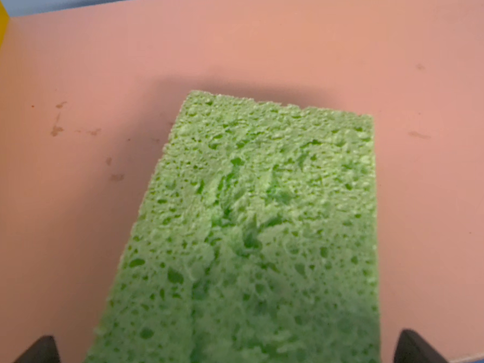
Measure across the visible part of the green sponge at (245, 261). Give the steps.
True span: about 6.6 cm
Opposite edges: (121, 261), (375, 261)
Span in the image = 375 - 121 = 254 px
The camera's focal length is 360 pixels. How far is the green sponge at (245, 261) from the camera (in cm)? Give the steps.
Depth = focal length * true span / span in the image = 360 * 6.6 / 254 = 9.4 cm
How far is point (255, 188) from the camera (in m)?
0.11
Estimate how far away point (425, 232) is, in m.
0.13
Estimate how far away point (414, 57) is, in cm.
17.7
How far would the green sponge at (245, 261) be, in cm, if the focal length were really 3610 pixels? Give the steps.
Depth = focal length * true span / span in the image = 3610 * 6.6 / 254 = 93.8 cm
